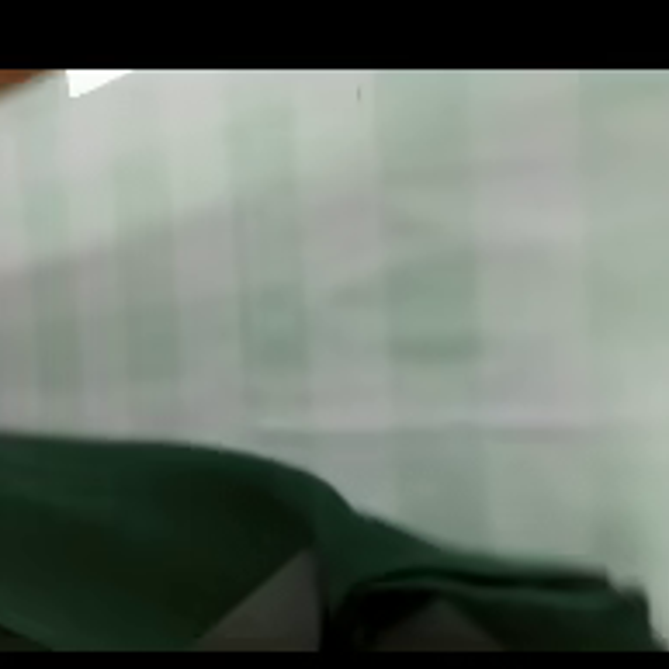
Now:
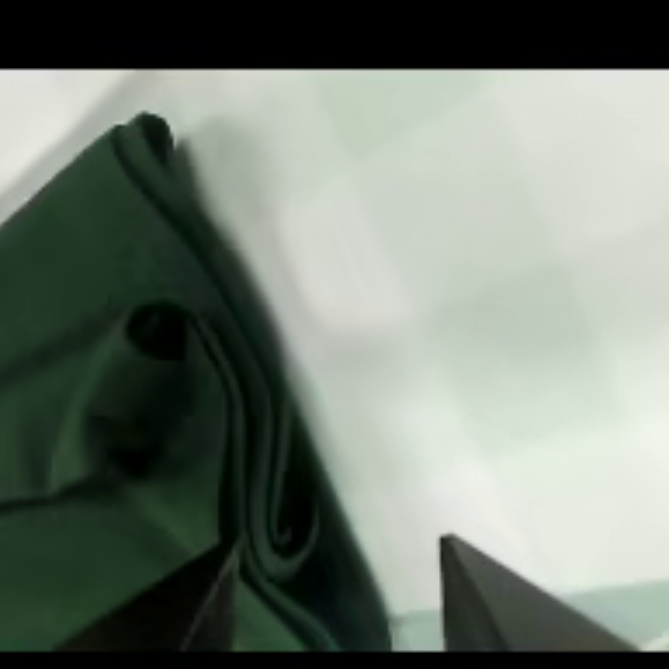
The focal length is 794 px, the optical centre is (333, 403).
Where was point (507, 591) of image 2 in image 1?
on the gripper
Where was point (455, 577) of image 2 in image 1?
on the gripper
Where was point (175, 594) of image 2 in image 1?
on the gripper
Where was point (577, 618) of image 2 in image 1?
on the gripper
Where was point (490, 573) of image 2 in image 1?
on the gripper
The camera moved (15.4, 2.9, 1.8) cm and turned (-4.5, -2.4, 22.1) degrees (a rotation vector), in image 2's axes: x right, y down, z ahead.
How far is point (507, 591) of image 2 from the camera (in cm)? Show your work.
Same point in image 1: it moves with the camera, so can't triangulate
Depth by eye: about 15.8 cm
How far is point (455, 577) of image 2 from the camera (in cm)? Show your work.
Same point in image 1: it moves with the camera, so can't triangulate
Depth by eye: about 17.6 cm
